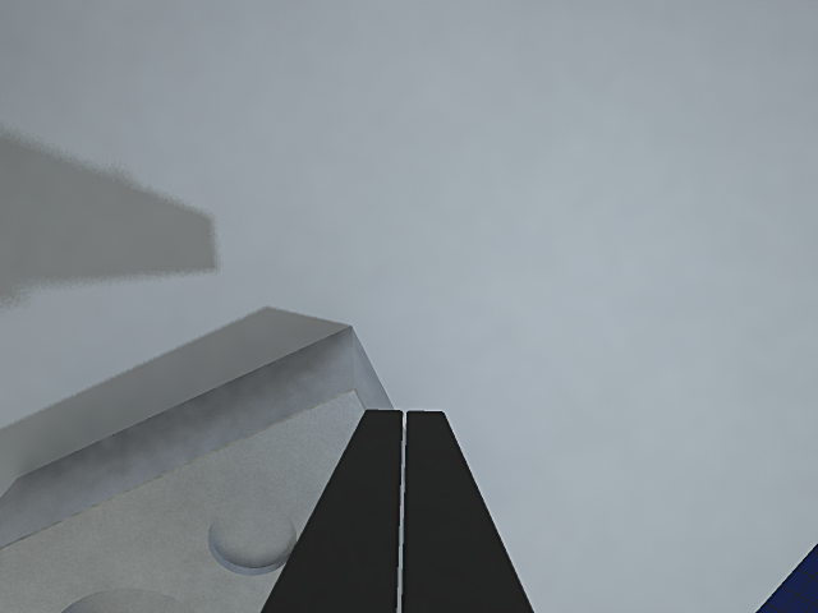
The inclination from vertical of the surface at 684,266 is 90°.
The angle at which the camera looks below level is 72°.
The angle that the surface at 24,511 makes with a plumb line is 0°.
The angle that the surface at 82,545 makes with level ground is 0°.
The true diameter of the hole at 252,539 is 1 inch.
